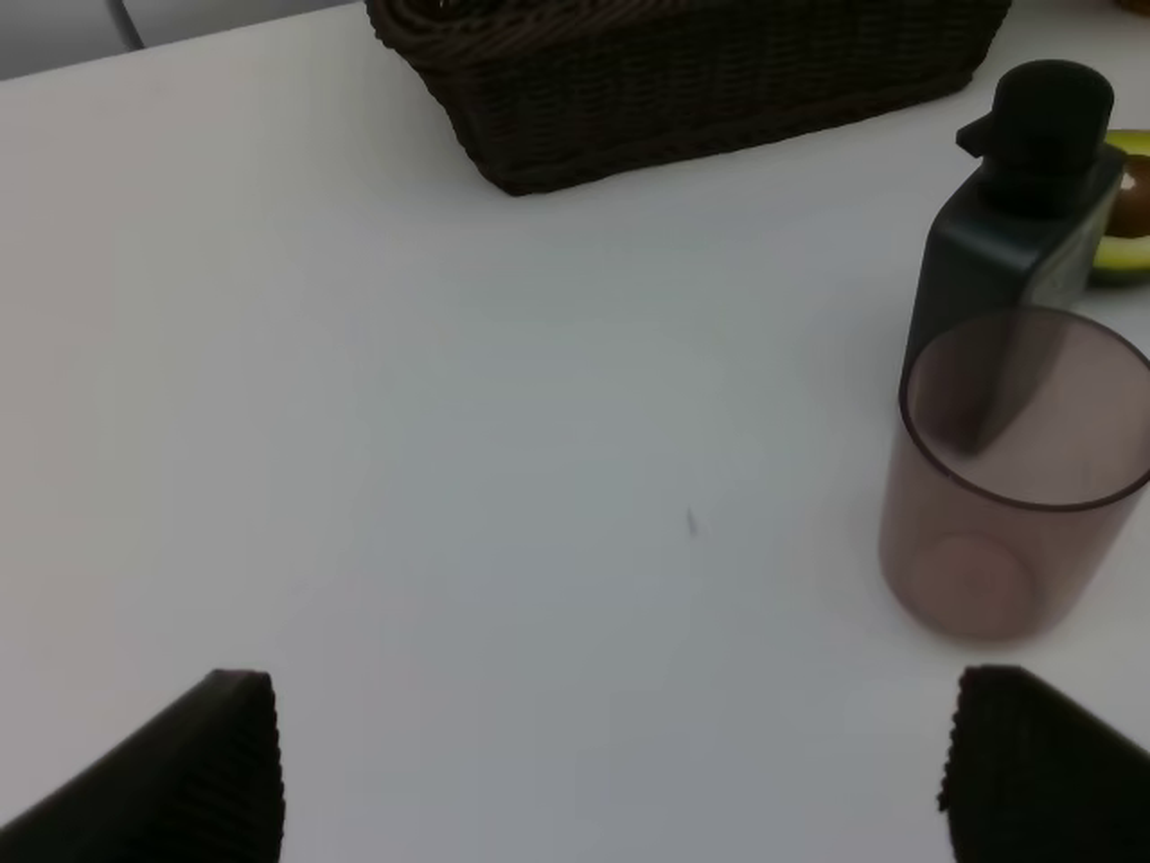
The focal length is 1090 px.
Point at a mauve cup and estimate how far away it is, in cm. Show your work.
Pixel: (1019, 462)
Edge pixels: (996, 639), (1042, 310)
Size in the image = √((1042 - 996)² + (639 - 310)²) = 332 px
Physical size ≈ 10.6 cm
Depth = focal length · physical size / size in the image = 1090 · 10.6 / 332 = 34.8 cm
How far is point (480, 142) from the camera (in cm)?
47.6
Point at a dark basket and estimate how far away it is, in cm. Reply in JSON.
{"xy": [565, 94], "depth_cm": 46.3}
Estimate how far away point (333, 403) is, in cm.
44.1
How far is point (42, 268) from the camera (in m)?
0.498
